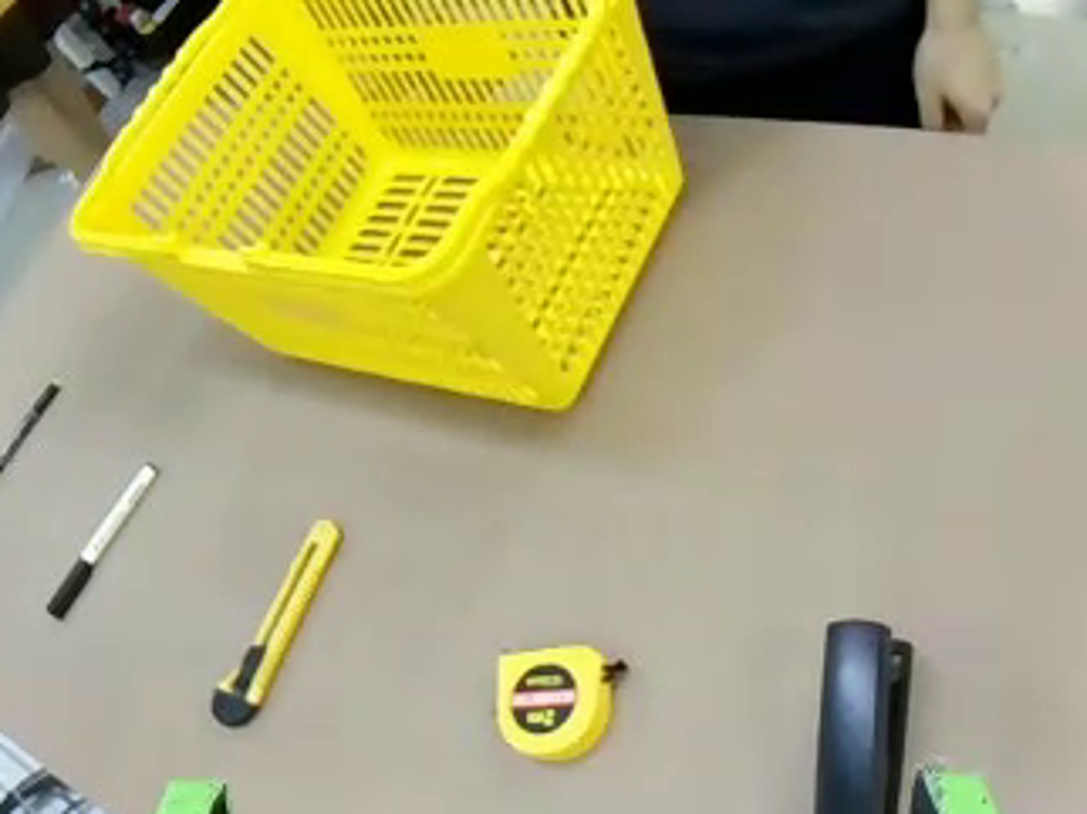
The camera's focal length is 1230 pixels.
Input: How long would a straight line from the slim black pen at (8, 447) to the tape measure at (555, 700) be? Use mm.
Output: 633 millimeters
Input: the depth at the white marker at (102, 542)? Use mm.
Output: 879 millimeters
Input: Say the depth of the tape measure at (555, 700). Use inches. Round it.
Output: 24 inches
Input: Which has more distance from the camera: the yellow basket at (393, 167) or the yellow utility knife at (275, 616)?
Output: The yellow basket
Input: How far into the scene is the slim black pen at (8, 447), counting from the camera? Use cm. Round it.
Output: 101 centimeters
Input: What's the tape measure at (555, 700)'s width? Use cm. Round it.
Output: 6 centimeters
